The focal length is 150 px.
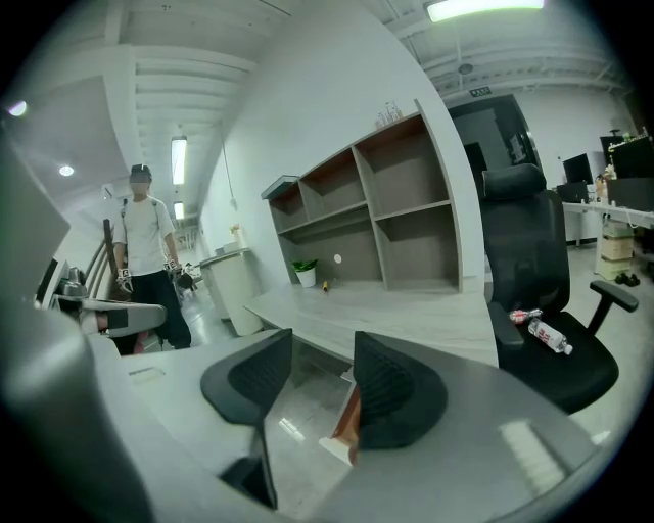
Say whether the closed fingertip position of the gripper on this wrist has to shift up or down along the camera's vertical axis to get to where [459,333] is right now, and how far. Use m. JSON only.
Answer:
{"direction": "down", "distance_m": 0.109}

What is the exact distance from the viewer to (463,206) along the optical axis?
1.315 ft

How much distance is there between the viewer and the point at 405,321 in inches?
14.01

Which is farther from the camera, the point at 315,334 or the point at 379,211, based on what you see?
the point at 379,211

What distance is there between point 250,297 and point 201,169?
2.88 meters

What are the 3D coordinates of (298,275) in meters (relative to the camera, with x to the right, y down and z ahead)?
(-0.137, 0.099, 0.834)

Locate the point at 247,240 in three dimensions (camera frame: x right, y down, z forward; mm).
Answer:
(-830, -182, 1585)

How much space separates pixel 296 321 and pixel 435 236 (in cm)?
58.3

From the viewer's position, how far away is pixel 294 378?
2.934 feet

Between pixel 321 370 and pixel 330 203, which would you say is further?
pixel 321 370

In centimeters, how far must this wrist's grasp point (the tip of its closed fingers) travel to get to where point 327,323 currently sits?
37.9

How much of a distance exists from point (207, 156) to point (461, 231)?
332.3cm

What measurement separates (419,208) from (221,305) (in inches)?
81.07

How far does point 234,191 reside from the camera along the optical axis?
1.51 meters

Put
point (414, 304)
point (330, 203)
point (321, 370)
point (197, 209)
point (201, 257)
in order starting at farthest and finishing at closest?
point (201, 257)
point (197, 209)
point (321, 370)
point (330, 203)
point (414, 304)

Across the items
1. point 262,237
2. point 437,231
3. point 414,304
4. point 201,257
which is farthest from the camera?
point 201,257

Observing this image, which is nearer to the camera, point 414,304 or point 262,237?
point 414,304

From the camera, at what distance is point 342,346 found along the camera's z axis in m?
0.34

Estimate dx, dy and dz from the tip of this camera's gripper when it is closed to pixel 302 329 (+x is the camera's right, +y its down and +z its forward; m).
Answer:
(-0.058, 0.171, 0.346)

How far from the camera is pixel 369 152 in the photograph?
1.756 ft

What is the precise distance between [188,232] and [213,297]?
4.02 meters

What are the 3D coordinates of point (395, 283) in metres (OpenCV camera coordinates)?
(0.293, 0.107, 0.592)

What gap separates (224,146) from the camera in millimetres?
1465

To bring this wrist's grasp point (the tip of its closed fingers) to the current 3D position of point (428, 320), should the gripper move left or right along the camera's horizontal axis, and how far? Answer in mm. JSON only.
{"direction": "right", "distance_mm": 268}

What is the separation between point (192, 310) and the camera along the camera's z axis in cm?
227.7

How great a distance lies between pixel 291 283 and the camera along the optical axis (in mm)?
981

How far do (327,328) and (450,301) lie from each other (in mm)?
362
